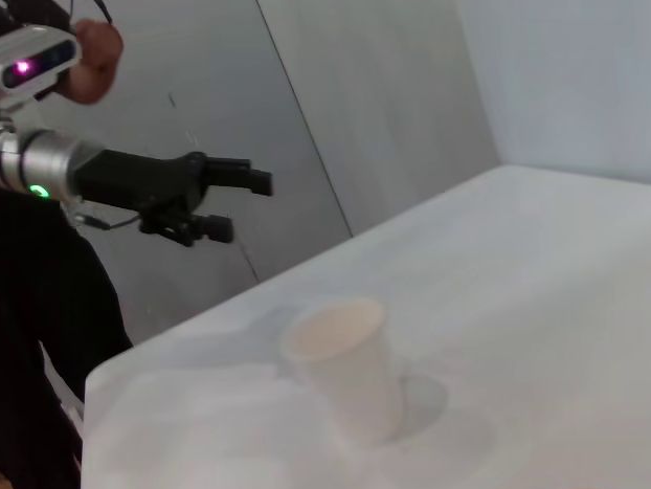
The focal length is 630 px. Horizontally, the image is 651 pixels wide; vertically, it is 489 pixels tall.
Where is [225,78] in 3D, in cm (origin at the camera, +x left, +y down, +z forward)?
(28.8, -48.1, 184.1)

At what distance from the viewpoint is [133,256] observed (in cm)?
189.2

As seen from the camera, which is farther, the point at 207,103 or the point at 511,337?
the point at 207,103

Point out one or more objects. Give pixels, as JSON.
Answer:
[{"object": "person", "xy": [98, 63]}]

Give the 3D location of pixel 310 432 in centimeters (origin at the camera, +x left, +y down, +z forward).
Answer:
(1.1, 14.0, 47.3)

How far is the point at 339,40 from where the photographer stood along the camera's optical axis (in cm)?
141.1

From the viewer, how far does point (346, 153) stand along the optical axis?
5.381 feet

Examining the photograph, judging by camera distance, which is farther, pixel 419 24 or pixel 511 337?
pixel 419 24

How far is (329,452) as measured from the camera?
44.4cm

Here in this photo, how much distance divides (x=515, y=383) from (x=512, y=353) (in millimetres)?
38

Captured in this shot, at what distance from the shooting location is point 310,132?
1883mm

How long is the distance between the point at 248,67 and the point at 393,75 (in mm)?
720

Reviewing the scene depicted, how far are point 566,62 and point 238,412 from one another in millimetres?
507

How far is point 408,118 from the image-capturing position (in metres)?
1.257

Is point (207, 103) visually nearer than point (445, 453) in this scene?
No

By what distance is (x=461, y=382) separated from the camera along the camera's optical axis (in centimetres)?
46.2

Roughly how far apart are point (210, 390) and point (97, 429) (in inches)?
4.44

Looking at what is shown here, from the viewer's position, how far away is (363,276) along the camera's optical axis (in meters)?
0.702
